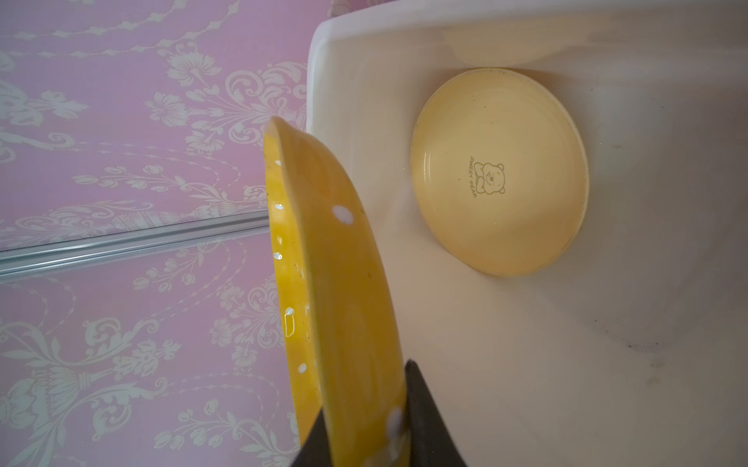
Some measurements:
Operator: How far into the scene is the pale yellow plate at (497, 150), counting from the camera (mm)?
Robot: That's 255 mm.
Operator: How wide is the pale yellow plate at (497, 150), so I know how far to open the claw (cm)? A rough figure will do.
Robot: About 18 cm across.
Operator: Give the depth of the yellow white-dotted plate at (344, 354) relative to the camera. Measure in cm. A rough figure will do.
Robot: Somewhere near 7 cm.
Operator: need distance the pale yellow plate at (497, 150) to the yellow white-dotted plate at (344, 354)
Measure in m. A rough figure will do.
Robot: About 0.25 m.
